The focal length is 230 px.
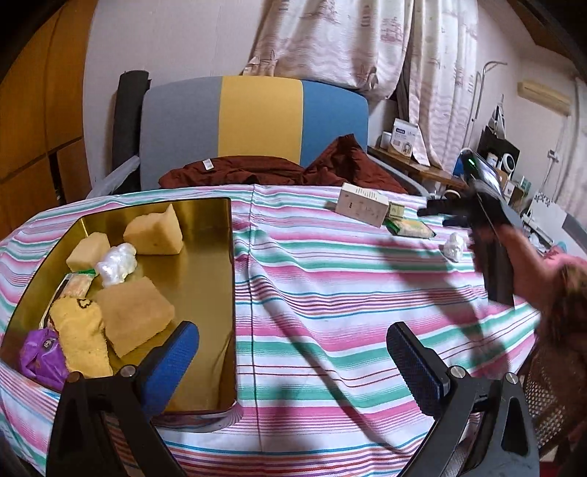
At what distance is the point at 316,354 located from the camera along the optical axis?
18.2 cm

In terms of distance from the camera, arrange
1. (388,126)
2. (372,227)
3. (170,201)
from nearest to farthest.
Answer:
(170,201), (372,227), (388,126)

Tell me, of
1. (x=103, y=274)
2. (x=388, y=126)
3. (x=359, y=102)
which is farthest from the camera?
(x=388, y=126)

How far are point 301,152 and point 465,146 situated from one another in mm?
1723

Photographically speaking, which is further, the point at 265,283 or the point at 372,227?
the point at 372,227

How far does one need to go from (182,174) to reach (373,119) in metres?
1.239

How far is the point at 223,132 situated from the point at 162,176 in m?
0.317

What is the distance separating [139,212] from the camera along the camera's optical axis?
281 mm

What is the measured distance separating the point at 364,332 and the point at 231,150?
91.8 cm

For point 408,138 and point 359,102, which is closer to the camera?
point 359,102

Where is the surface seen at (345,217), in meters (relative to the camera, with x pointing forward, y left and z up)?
(0.421, -0.103, 0.075)

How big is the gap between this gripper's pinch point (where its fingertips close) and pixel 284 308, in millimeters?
85

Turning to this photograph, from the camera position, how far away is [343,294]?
0.255m

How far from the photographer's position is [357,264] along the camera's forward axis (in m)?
0.305

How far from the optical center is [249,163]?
883 mm

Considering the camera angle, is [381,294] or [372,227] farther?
[372,227]

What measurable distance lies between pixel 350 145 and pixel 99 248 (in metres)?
0.899

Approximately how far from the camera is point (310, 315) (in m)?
0.229

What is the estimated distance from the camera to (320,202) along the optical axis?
46.0 cm

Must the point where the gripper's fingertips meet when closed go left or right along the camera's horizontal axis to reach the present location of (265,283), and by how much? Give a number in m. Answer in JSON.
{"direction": "left", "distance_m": 0.027}

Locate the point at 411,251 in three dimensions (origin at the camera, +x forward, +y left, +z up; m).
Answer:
(0.359, -0.212, 0.009)

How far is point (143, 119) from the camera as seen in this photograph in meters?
0.703

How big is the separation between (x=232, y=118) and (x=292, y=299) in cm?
89.7

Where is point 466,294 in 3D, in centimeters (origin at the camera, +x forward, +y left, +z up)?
(27.9, -28.2, -6.1)

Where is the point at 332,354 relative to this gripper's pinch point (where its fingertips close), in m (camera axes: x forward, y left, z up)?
(0.063, -0.038, -0.057)

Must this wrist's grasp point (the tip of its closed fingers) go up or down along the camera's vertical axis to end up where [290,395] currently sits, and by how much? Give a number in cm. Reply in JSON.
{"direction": "down", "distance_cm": 7.6}

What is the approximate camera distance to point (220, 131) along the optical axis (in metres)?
0.828
